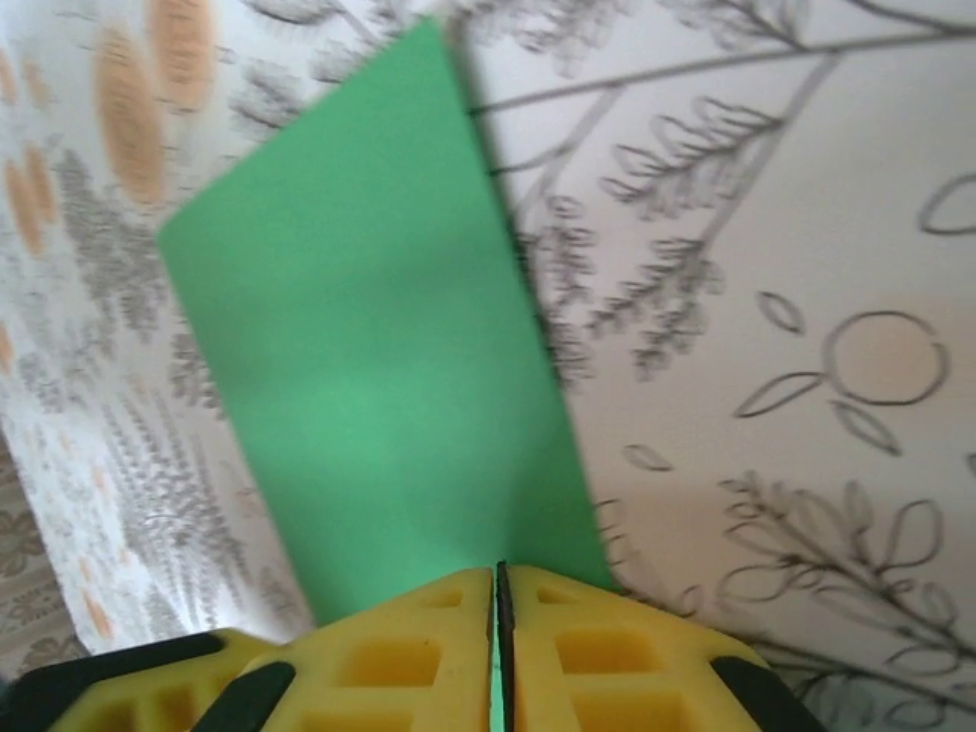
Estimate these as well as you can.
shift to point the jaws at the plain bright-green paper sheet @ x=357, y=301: 2.4 cm left and 3.9 cm up
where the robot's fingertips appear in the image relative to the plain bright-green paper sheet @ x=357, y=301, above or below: below
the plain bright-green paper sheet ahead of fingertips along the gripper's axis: 2.6 cm
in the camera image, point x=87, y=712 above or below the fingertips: below
